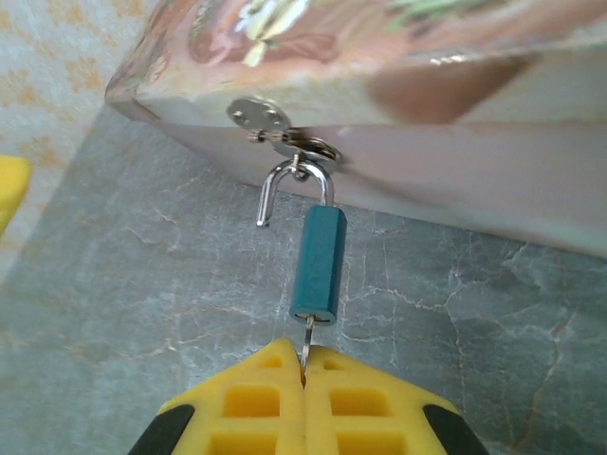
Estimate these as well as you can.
The approach depth from the fingertips to the padlock @ 318,261 is about 0.6 cm.
The planar move that aligns the end effector with the padlock @ 318,261 is 0.2 cm right and 2.7 cm up.
